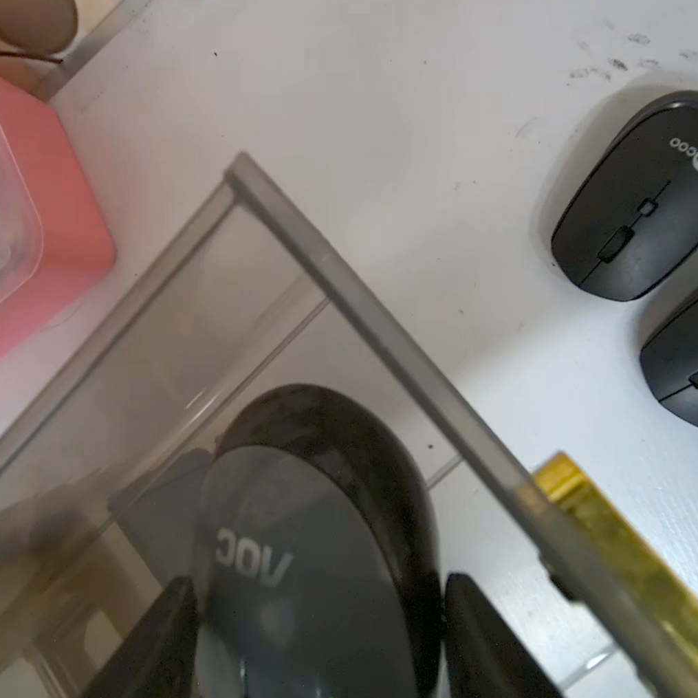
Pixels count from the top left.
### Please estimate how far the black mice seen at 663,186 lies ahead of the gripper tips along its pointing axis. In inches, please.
Close to 6.1 inches.

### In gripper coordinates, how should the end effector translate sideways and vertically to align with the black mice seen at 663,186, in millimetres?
The gripper should go 158 millimetres to the right and 55 millimetres up.

